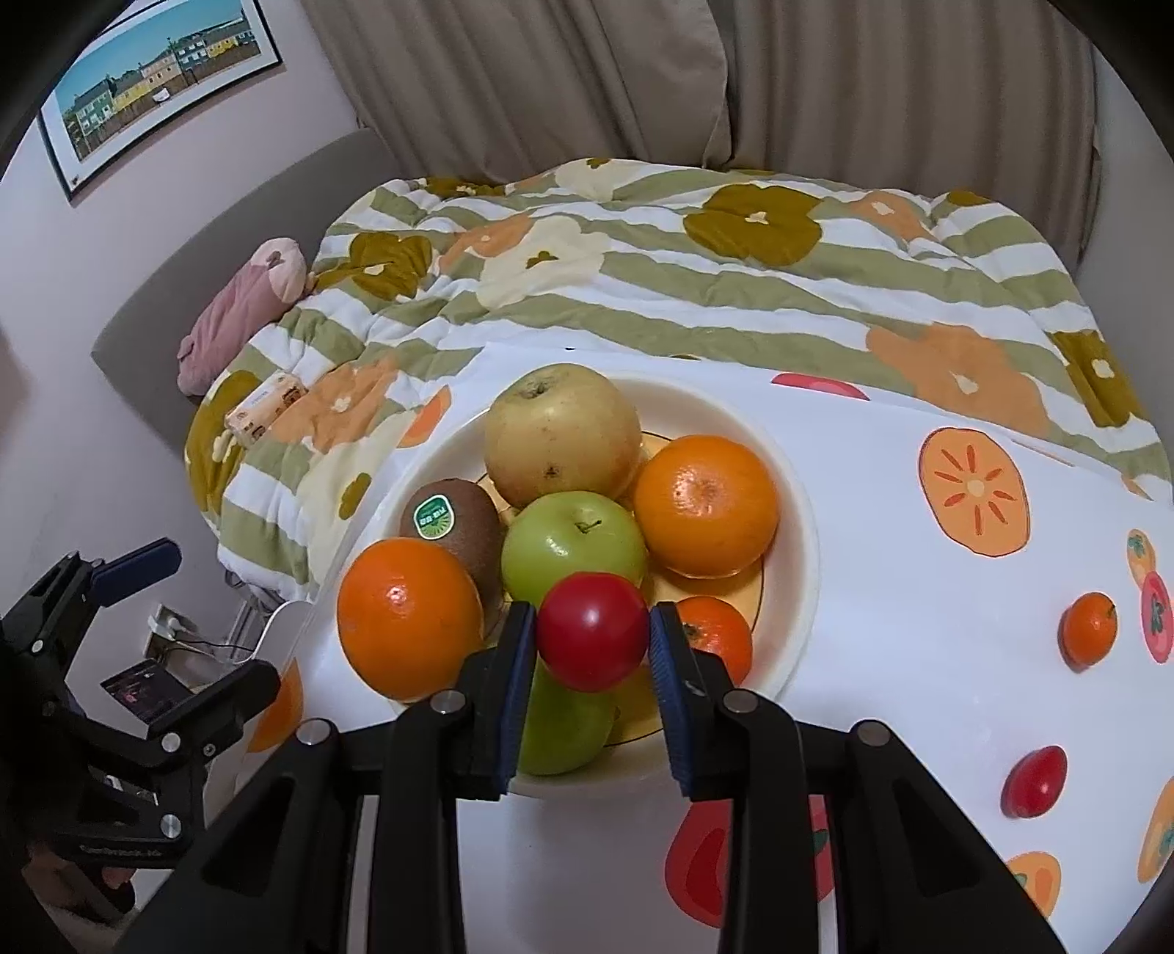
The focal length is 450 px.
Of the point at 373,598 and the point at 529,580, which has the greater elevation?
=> point at 373,598
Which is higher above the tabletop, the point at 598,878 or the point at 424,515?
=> point at 424,515
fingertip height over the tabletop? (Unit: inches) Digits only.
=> 2.5
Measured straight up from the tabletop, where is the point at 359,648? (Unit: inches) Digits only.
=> 2.7
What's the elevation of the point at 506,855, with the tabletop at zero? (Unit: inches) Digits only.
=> 0.0
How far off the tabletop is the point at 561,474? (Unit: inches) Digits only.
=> 2.0
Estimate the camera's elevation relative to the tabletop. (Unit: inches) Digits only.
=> 7.4
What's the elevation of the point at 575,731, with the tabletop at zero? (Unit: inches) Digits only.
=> 1.7
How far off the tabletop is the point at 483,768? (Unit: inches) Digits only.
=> 4.5
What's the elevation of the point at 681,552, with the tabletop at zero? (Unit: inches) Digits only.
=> 1.5
